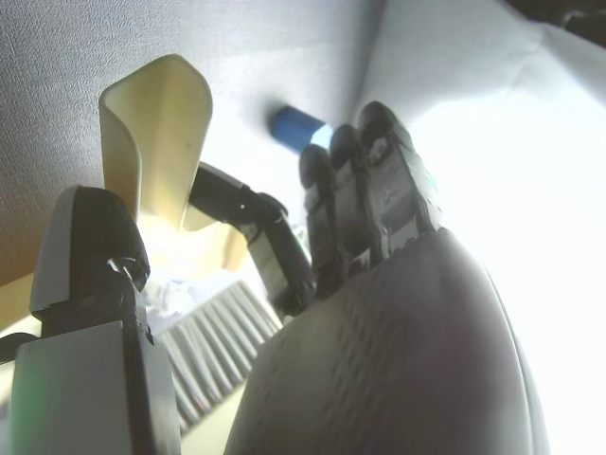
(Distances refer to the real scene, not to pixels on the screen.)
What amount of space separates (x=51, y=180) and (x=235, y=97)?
109 mm

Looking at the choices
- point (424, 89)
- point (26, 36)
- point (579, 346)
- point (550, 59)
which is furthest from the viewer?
point (579, 346)

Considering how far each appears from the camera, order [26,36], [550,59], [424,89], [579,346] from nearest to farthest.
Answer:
[26,36], [550,59], [424,89], [579,346]

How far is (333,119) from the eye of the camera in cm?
31.6

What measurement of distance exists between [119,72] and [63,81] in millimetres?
23

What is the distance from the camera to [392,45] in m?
0.290

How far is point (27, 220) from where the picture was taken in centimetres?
13.2

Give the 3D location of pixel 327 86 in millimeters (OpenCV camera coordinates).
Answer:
(3, -136, 273)

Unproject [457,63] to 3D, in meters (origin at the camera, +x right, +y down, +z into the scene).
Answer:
(0.113, -0.151, 0.263)

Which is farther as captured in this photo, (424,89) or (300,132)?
(424,89)

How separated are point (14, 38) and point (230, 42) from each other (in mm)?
98

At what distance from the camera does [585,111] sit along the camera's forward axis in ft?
0.752

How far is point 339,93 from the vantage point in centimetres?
29.5

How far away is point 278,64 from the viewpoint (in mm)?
210

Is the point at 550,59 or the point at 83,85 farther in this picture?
the point at 550,59

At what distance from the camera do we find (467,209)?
0.341m

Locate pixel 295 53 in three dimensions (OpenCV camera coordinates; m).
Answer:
(-0.020, -0.133, 0.219)

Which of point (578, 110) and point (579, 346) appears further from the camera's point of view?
point (579, 346)

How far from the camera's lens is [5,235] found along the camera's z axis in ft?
0.418

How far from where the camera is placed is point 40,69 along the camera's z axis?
0.358 feet

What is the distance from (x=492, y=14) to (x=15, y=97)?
0.975 ft

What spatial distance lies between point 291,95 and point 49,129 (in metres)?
0.160

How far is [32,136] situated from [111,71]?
4.1cm
